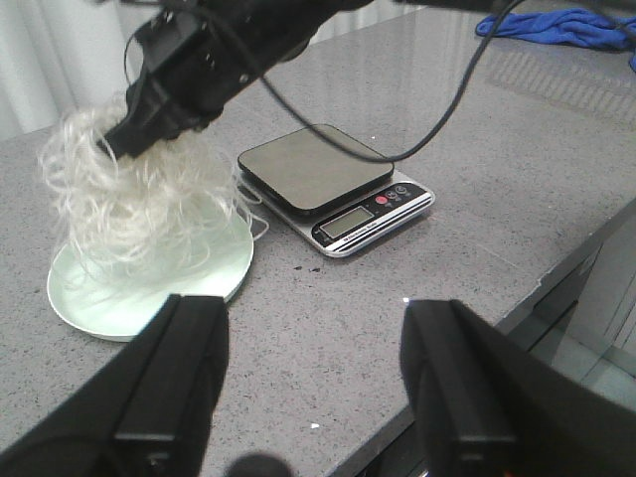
Q: How much distance separates the camera from point (603, 187)? I need it in cm. Round it. Digits only.
A: 55
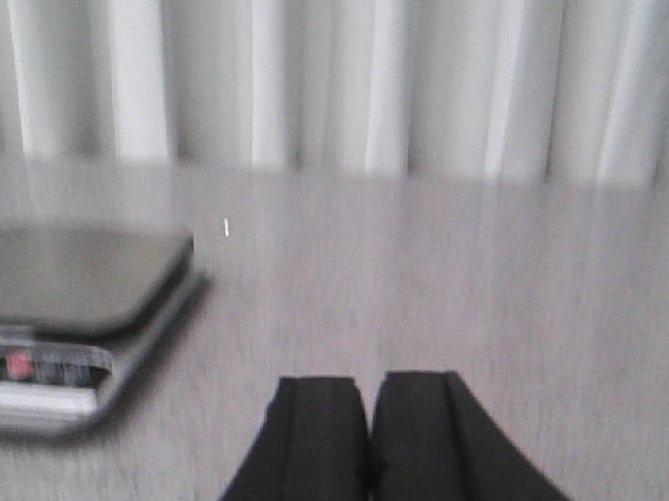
Q: How much distance separates the camera from point (533, 46)? I need it in cm. Round it. Digits only.
A: 74
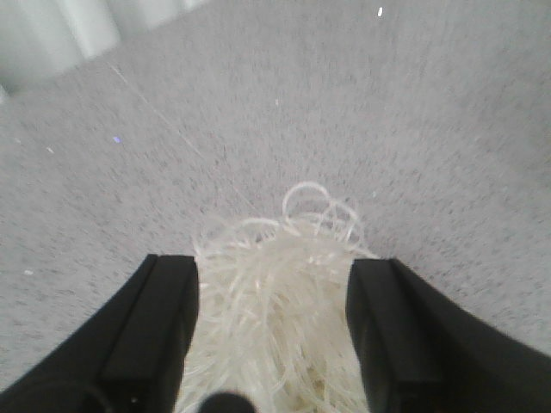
Q: How much distance separates the camera from point (330, 292)? I need it in cm. Round it. Digits only.
A: 24
